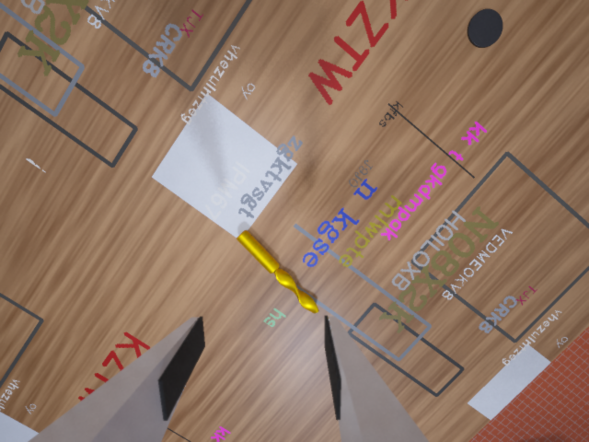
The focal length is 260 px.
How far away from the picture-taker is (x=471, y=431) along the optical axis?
0.773 feet

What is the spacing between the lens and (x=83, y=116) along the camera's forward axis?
0.185m

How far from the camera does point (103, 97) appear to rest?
183 mm

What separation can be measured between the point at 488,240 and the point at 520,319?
0.252 feet

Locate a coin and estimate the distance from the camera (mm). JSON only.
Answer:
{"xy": [485, 28], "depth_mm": 175}

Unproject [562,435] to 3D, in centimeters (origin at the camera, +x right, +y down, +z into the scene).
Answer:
(110.4, 88.1, 105.9)

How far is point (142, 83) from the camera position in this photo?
181 millimetres

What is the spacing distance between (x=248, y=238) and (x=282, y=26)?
0.150 meters

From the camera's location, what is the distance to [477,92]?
0.606 feet

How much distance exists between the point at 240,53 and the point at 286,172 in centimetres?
8.7

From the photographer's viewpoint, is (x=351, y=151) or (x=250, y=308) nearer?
(x=351, y=151)

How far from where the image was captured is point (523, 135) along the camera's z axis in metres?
0.190

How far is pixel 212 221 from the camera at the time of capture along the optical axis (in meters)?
0.199

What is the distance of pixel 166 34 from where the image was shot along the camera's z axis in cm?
17.6

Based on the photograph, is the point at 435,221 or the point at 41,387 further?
the point at 41,387

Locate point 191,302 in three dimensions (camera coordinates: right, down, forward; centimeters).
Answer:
(-8.4, 6.7, 21.1)

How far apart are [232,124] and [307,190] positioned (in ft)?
0.239
